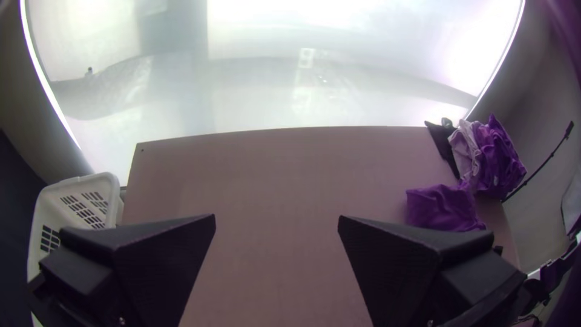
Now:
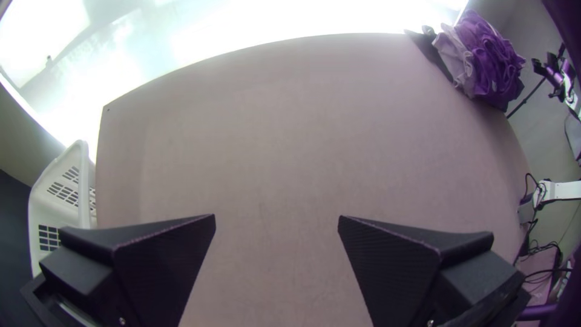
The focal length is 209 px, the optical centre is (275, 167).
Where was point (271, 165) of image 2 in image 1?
[292, 251]
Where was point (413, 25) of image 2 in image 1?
[433, 118]
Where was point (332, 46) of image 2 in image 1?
[360, 140]
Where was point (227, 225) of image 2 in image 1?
[248, 294]
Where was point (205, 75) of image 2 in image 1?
[243, 147]
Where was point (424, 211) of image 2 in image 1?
hidden
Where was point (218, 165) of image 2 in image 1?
[247, 242]
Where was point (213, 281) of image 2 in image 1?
out of view
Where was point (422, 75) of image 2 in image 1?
[432, 174]
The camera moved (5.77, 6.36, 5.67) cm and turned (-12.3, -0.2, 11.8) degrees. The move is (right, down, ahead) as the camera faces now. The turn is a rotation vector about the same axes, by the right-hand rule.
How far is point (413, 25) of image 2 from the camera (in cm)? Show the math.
In image 1: (433, 118)
Lens distortion: too large to triangulate
Estimated depth ≈ 53.2 cm
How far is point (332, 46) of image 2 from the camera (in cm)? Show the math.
In image 1: (360, 140)
Lens distortion: too large to triangulate
Estimated depth ≈ 42.2 cm
